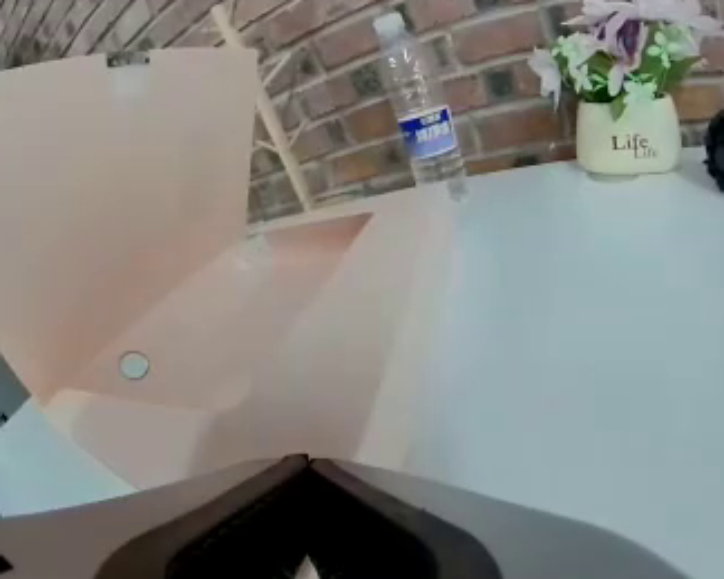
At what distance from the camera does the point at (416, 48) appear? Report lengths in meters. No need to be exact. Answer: 0.33 m
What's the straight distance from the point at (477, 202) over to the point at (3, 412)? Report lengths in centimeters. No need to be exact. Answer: 98 cm
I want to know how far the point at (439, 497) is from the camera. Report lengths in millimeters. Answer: 85 mm
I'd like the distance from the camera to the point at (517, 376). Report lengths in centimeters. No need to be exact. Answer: 20 cm
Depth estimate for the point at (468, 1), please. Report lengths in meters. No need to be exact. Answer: 0.35 m
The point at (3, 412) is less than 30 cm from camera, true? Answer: No
